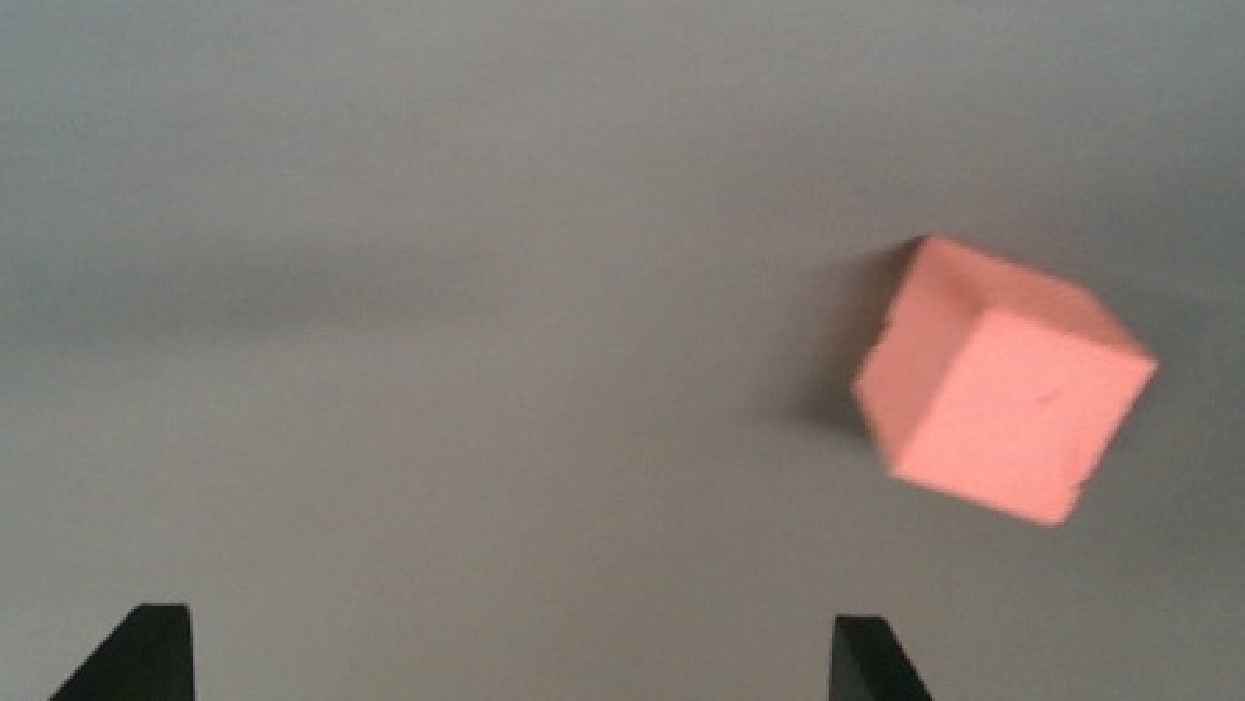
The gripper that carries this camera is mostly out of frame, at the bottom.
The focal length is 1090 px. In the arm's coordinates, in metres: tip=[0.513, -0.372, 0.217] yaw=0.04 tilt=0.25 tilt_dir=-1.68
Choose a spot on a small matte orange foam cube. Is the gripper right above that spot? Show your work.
Small matte orange foam cube: at (997, 386)
Where the gripper would land: (574, 229)
Error right in the picture ≈ 0.131 m
Error up in the picture ≈ -0.033 m
Picture right, in the arm's axes = (cos(yaw), sin(yaw)) = (cos(0.04), sin(0.04)) = (0.999, 0.040)
Picture up, in the arm's axes = (-sin(yaw), cos(yaw)) = (-0.040, 0.999)
Move = error right · picture right + error up · picture up = 0.131 · (0.999, 0.040) + (-0.033) · (-0.040, 0.999) = (0.132, -0.028) m
Goal = tip + move = (0.513, -0.372) + (0.132, -0.028) = (0.645, -0.400) m
Length of the move = √(0.132² + (-0.028)²) = 0.135 m
Lined up (within 0.02 m)? 0.135 ≥ 0.02, so no
